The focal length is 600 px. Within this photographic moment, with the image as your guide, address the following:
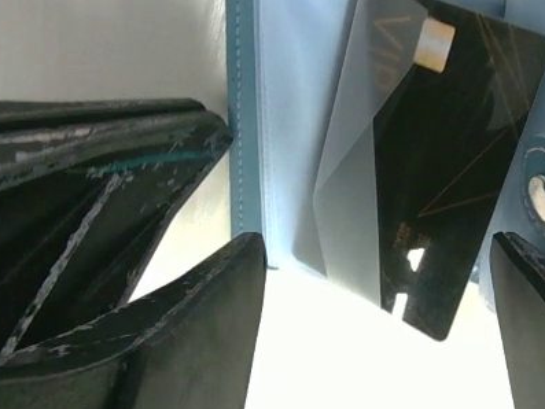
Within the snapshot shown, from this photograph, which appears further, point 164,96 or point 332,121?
point 164,96

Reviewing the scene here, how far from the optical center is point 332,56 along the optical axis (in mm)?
156

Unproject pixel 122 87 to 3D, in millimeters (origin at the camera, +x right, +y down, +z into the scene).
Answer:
(-42, -34, 180)

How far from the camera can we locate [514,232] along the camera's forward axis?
13.4 centimetres

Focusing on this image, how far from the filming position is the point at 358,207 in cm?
15.8

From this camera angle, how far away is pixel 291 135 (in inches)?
6.52

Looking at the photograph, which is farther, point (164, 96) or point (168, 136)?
point (164, 96)

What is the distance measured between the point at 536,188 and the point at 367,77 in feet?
0.168

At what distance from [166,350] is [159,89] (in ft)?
0.352

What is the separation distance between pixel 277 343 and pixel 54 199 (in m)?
0.100

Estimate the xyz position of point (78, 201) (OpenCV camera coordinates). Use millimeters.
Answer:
(-43, -1, 144)

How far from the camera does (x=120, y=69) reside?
178 millimetres

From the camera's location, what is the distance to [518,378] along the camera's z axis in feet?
0.386

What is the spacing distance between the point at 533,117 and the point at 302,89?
0.205 feet

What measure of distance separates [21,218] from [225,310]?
0.164 feet

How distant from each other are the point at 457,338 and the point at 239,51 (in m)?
0.120

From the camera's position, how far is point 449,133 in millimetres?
138

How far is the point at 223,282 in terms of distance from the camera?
11.3 centimetres

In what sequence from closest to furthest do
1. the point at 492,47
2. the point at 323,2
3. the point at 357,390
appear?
the point at 492,47 < the point at 323,2 < the point at 357,390

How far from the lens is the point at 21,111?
0.142m

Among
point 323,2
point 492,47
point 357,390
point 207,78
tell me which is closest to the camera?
point 492,47

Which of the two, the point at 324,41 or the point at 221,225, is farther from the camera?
the point at 221,225

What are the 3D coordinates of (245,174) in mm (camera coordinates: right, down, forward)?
(-7, -9, 174)
